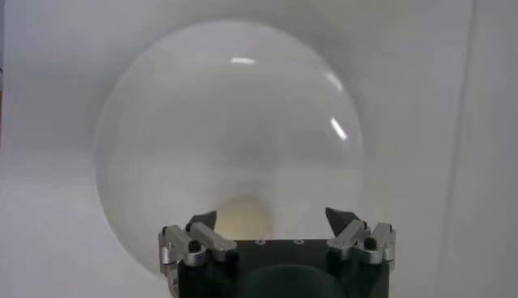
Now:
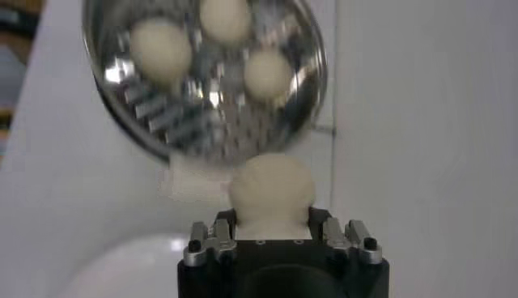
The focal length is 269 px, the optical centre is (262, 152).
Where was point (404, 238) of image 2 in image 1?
out of view
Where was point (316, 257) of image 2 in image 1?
on the gripper
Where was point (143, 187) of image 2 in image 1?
out of view
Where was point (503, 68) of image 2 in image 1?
out of view
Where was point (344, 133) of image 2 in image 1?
out of view
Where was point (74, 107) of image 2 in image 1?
out of view
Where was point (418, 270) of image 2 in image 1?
out of view
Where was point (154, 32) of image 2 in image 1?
out of view
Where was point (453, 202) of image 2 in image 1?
out of view
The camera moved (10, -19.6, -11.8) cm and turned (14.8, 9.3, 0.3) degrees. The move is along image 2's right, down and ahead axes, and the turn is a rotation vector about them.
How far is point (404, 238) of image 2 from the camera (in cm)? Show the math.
In image 1: out of view, so can't triangulate
Depth ≈ 44.7 cm
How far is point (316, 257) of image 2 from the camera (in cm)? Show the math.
In image 1: it moves with the camera, so can't triangulate
Depth ≈ 15.5 cm
